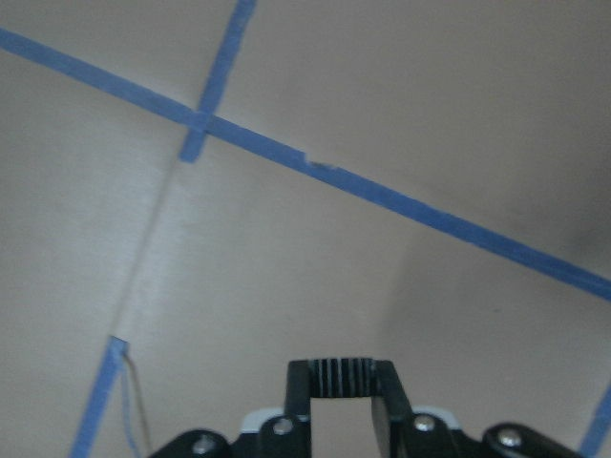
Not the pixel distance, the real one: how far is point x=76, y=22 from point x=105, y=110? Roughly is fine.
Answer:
47 mm
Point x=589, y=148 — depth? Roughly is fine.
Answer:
217 mm
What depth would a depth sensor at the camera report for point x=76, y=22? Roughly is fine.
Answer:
228 mm
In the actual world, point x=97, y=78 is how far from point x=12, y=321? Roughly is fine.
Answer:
140 mm
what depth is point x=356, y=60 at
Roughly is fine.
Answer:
220 mm
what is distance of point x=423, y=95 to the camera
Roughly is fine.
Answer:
220 mm
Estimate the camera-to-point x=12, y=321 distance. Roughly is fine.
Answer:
244 mm
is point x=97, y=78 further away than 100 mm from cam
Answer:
yes
